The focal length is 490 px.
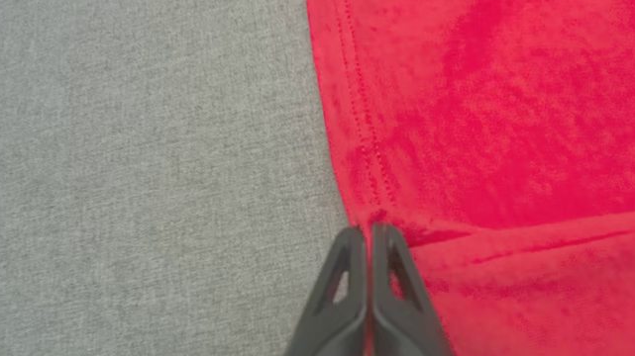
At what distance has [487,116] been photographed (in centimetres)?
17.0

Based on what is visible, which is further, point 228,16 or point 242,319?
point 228,16

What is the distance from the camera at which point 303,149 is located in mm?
179

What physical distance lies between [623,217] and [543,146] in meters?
0.03

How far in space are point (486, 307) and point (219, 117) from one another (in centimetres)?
12.2

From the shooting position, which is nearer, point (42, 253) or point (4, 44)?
point (42, 253)

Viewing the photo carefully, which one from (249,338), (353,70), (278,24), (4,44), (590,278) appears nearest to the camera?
(590,278)

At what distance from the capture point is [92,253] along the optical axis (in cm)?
18.5

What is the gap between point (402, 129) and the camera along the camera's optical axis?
175 mm

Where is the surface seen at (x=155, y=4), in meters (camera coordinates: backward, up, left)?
(-0.233, 0.080, 0.074)

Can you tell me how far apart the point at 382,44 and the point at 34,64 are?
0.542 ft

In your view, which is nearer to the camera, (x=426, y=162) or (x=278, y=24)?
(x=426, y=162)

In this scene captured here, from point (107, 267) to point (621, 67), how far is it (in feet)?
0.65

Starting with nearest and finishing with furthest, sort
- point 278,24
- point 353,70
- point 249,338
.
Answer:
point 249,338 < point 353,70 < point 278,24

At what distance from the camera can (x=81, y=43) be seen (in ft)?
0.77

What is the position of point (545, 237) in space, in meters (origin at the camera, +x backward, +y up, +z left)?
(-0.143, -0.018, -0.070)

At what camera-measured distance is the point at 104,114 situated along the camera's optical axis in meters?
0.21

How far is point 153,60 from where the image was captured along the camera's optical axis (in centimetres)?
21.7

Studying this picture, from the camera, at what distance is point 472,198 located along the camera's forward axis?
159 millimetres

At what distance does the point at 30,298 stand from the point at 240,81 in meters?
0.12

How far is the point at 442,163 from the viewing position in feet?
0.55

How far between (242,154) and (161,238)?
0.139ft

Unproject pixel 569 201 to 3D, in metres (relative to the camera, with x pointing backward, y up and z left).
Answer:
(-0.151, -0.007, -0.082)
